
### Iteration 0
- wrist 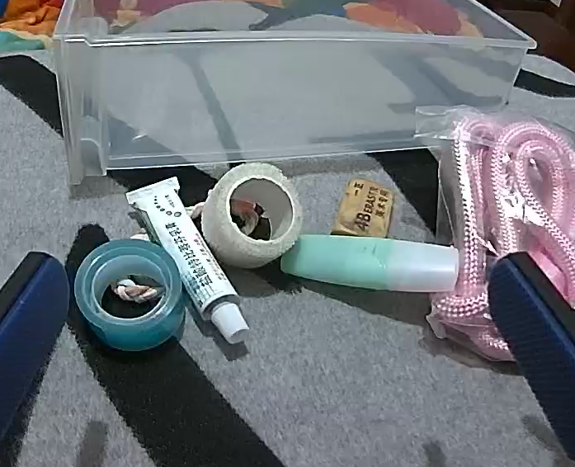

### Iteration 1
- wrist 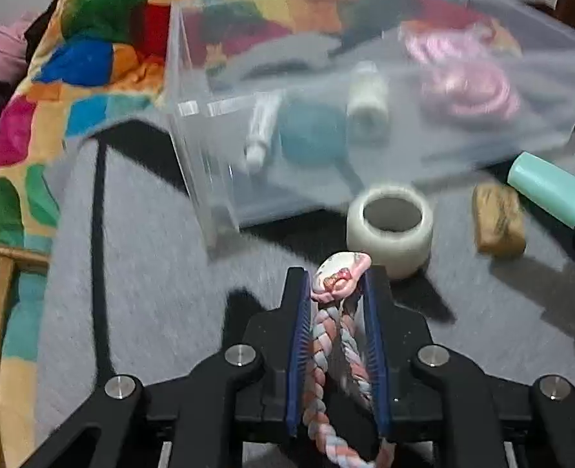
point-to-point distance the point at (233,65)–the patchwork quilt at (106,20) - 16.5 inches
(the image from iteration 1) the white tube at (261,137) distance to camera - 6.3 inches
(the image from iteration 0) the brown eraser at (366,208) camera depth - 9.2 inches
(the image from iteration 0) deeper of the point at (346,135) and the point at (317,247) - the point at (346,135)
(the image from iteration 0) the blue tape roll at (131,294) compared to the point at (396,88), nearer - the blue tape roll at (131,294)
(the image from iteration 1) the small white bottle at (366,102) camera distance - 6.3 inches
